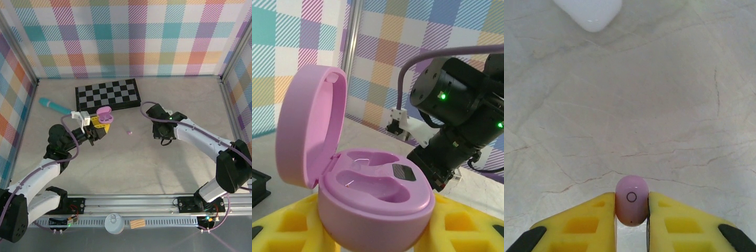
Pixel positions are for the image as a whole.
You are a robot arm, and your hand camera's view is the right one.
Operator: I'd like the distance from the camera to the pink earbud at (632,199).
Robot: Around 0.087 m.
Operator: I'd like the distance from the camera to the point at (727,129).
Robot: Around 0.196 m.
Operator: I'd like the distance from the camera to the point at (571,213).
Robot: Around 0.071 m.
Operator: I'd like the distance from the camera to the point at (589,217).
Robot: Around 0.069 m.
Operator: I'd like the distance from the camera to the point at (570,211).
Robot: Around 0.072 m.
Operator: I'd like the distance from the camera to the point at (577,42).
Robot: Around 0.189 m.
